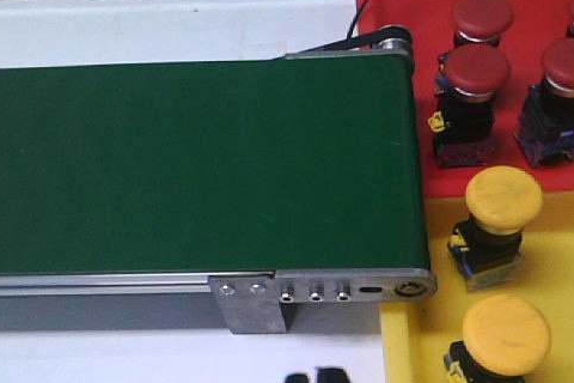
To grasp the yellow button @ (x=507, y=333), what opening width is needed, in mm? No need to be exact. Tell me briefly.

Maybe 37 millimeters.

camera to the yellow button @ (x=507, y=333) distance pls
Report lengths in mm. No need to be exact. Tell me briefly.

About 262 millimeters from the camera.

